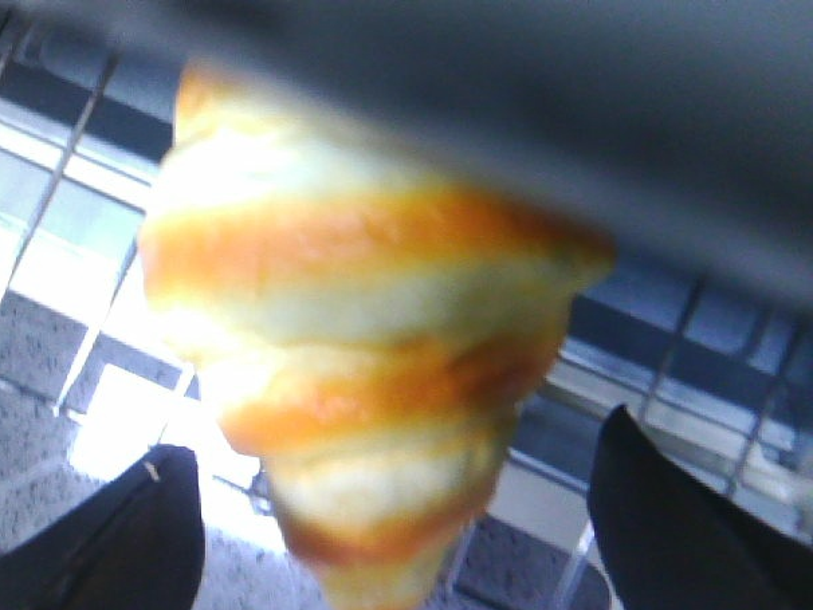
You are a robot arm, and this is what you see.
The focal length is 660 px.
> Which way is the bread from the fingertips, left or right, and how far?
0.5 cm left
